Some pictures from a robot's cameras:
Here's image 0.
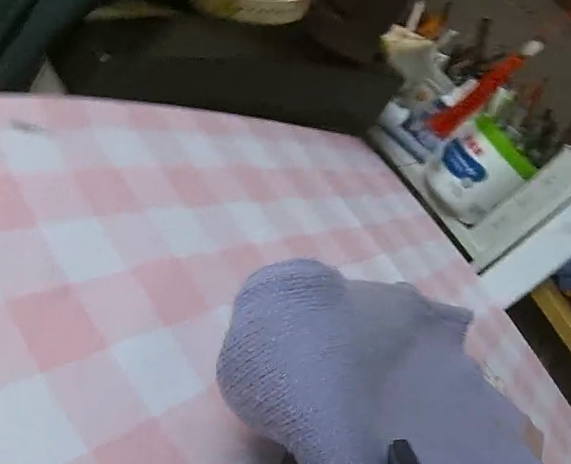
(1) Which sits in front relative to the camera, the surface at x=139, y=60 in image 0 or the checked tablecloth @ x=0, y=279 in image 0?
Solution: The checked tablecloth @ x=0, y=279 in image 0.
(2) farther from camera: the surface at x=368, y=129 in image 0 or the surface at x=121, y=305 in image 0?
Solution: The surface at x=368, y=129 in image 0.
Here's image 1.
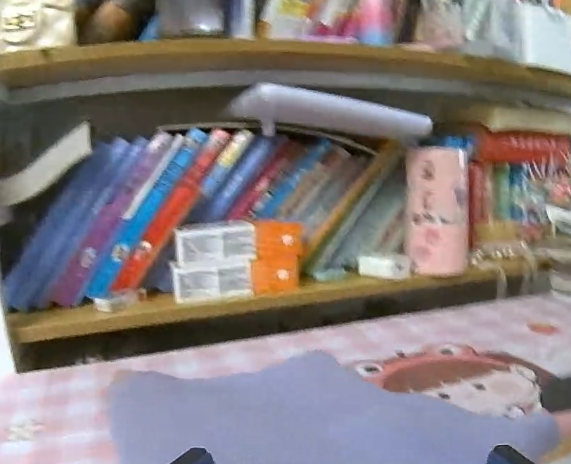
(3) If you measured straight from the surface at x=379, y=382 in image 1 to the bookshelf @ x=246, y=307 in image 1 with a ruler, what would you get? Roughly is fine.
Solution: Roughly 211 millimetres.
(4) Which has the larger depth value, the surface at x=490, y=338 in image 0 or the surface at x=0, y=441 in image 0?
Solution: The surface at x=490, y=338 in image 0.
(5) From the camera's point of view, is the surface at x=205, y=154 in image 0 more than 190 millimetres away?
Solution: Yes.
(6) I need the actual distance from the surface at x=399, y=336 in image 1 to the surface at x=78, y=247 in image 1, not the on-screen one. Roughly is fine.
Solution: Roughly 382 millimetres.
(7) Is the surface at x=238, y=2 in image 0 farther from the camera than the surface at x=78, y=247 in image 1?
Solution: No.
